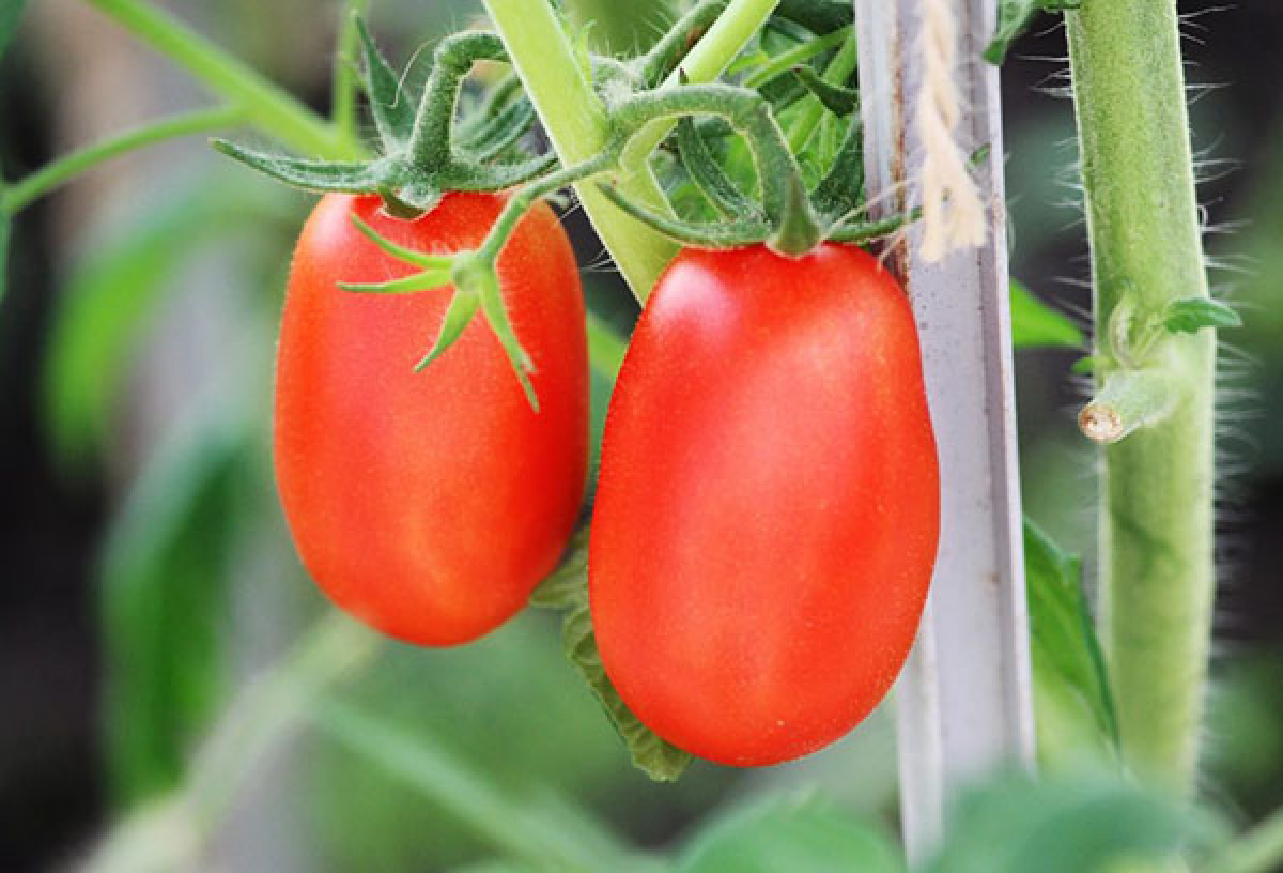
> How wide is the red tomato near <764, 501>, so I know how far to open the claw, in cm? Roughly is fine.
That'd be about 4 cm.
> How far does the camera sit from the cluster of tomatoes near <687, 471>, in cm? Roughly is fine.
Approximately 31 cm.
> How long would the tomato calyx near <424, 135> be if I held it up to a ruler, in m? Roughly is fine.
It measures roughly 0.04 m.
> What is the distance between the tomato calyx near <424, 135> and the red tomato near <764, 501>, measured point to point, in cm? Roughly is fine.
Roughly 6 cm.
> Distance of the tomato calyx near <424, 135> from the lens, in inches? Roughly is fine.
Estimated at 13 in.
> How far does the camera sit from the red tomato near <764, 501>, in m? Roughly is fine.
0.31 m from the camera.
